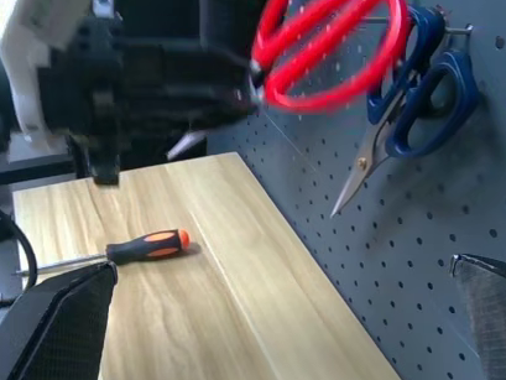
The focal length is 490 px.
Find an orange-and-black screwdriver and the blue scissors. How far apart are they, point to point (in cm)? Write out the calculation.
Orange-and-black screwdriver: pixel (161, 245), depth ≈ 49.9 cm
Blue scissors: pixel (394, 110), depth ≈ 30.0 cm
Offset in the image plane ≈ 19.7 cm
Depth offset = 49.9 − 30.0 = 19.9 cm
Total distance = √(offset in the image plane² + depth offset²) = √(19.7² + 19.9²) = 28.0 cm
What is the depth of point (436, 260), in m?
0.334
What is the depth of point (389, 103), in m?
0.296
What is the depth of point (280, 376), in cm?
40.6
